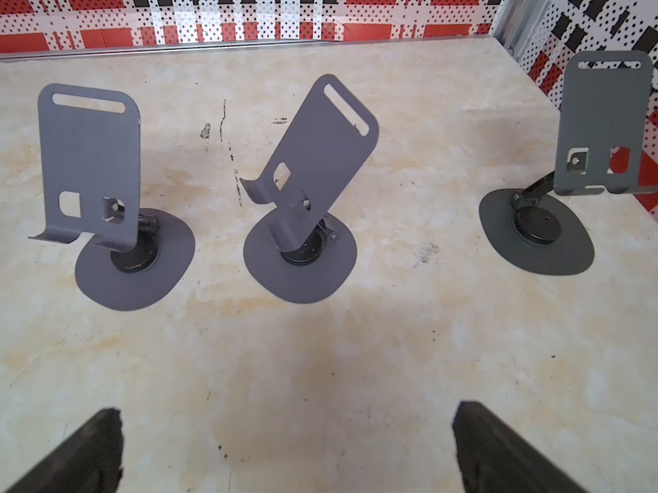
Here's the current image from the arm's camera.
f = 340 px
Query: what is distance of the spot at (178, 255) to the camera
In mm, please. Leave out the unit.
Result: 250
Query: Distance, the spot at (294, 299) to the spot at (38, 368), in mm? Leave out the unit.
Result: 167
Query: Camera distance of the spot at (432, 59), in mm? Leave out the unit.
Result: 436
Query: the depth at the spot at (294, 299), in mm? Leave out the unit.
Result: 242
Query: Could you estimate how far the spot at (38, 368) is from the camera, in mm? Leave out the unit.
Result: 196
